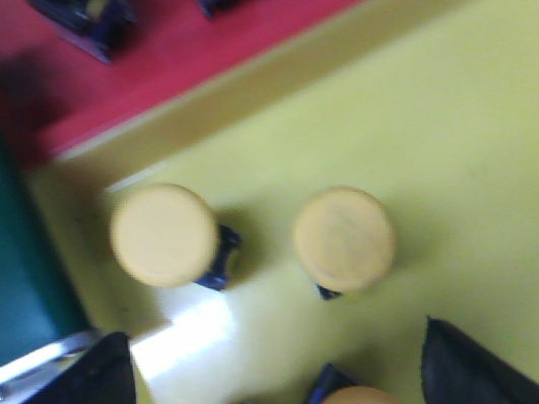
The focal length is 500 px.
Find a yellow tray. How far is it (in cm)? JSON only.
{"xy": [453, 108], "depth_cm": 26.3}
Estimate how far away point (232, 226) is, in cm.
25.9
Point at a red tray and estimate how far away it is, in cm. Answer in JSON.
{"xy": [67, 97], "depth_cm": 27.0}
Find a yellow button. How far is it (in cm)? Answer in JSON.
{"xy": [164, 234], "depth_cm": 18.1}
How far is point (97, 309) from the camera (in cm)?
24.3
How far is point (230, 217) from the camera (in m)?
0.260
